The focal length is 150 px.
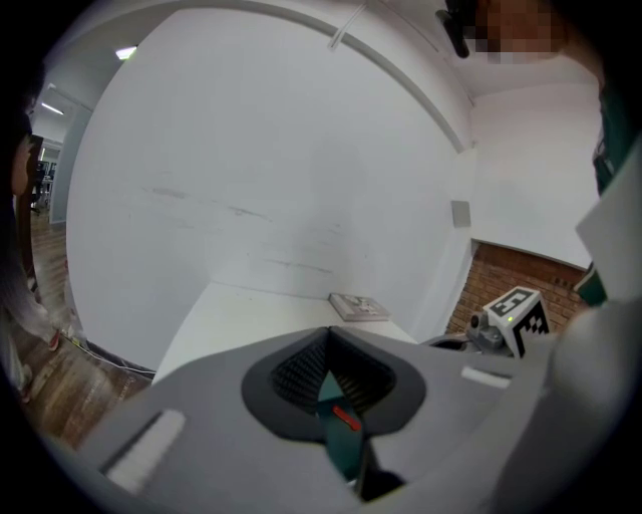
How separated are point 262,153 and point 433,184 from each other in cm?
99.5

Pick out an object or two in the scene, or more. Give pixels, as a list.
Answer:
- red knife [347, 419]

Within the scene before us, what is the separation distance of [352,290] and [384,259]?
0.237 m

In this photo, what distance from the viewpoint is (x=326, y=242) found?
61.7 cm

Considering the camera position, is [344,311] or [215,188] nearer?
[215,188]

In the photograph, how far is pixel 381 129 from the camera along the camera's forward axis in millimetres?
575

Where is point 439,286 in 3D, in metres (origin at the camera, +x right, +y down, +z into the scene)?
(0.920, 0.242, 1.001)

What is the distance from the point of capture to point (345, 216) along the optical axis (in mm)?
620

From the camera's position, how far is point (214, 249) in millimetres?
463

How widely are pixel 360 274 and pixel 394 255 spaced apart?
0.782 ft

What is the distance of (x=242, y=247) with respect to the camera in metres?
0.500

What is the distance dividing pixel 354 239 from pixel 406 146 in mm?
608

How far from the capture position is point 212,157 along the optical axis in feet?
1.259

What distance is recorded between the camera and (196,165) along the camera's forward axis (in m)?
0.370

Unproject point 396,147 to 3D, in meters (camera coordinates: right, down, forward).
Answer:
(0.379, -0.556, 0.629)

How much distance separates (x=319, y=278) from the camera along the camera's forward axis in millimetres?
644

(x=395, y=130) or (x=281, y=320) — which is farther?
(x=395, y=130)
